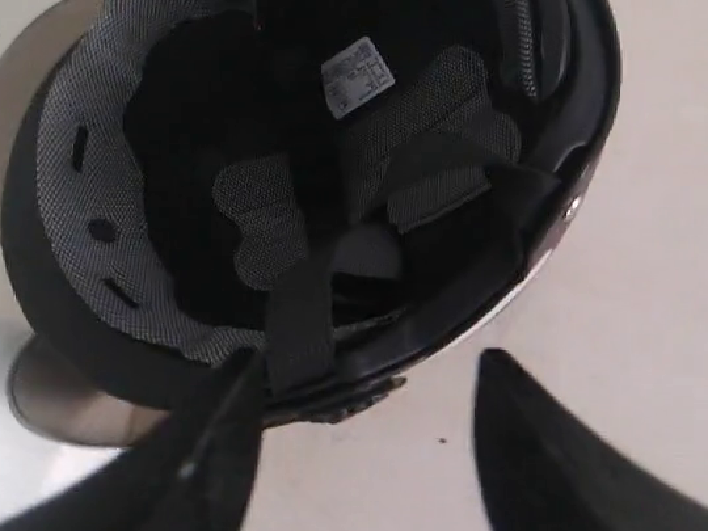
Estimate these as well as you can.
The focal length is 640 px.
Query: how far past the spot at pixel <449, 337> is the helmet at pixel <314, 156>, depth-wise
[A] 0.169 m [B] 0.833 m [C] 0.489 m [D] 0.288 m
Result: [A] 0.169 m
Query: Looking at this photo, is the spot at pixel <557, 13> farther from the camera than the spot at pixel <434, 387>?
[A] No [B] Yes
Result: [A] No
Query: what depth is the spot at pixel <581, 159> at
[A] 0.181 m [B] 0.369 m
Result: [A] 0.181 m
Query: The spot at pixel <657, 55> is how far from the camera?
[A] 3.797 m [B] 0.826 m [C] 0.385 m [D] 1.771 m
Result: [C] 0.385 m
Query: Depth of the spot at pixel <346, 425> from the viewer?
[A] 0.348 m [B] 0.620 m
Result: [A] 0.348 m
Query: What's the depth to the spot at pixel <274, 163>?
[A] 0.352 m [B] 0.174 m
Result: [A] 0.352 m
